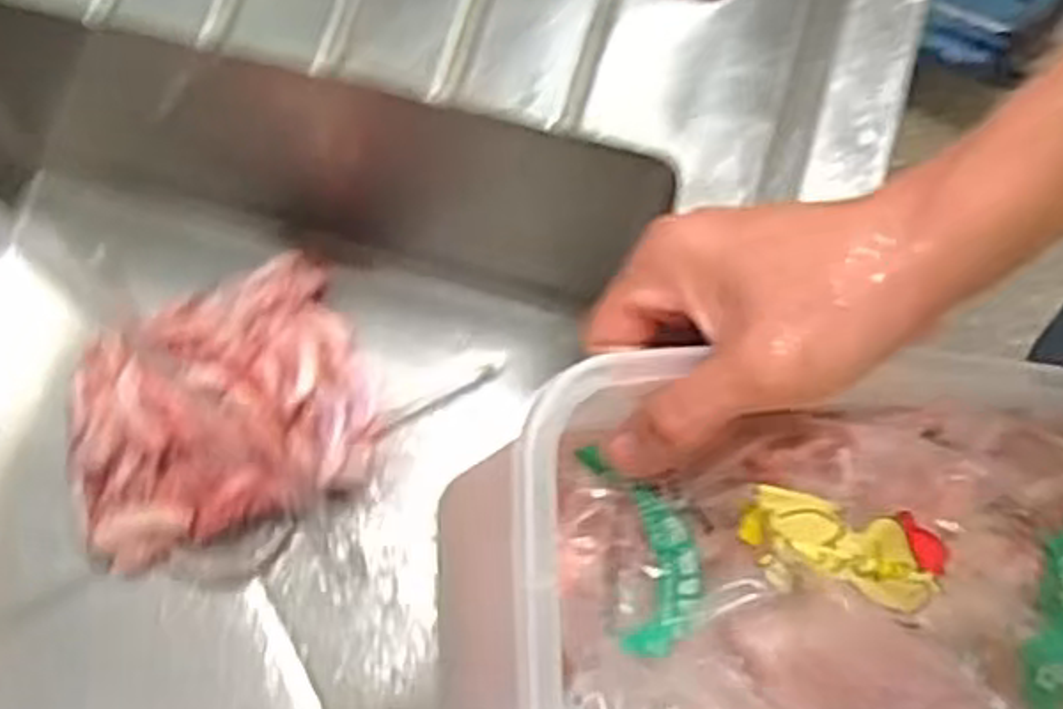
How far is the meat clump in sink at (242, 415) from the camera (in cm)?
81.8
